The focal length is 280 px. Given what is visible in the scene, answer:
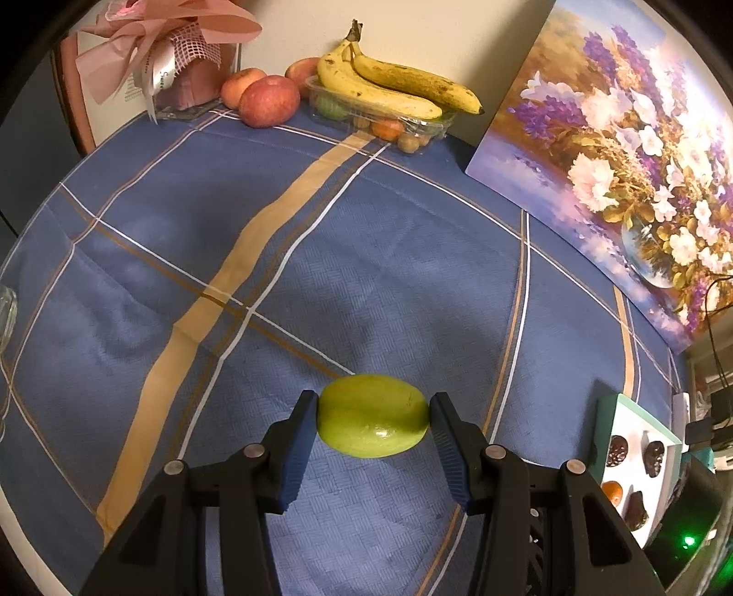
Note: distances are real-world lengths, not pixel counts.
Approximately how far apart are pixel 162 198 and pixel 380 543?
0.341m

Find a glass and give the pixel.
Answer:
[6,312]

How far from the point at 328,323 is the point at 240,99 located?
29.9 centimetres

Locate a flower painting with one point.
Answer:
(618, 155)

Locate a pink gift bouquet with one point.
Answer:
[169,60]

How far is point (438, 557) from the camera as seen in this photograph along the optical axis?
0.142 m

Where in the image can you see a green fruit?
(374, 423)

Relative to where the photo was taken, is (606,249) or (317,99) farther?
(606,249)

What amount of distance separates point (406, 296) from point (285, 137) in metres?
0.235

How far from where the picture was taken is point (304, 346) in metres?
0.181

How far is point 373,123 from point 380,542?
1.335ft

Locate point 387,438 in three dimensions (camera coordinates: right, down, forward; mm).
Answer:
(7, 47, 106)

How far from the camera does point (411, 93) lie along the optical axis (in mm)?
254

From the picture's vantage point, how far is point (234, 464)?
6.7 cm

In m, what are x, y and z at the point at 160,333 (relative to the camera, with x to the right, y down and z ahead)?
(-0.148, 0.008, 0.158)

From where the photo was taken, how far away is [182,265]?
181mm

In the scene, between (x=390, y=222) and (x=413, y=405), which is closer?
(x=413, y=405)

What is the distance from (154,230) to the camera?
0.185 metres

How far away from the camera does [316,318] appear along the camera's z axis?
189 millimetres

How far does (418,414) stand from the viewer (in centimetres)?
11.2

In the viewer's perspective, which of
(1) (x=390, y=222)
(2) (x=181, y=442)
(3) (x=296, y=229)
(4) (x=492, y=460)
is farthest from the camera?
(1) (x=390, y=222)
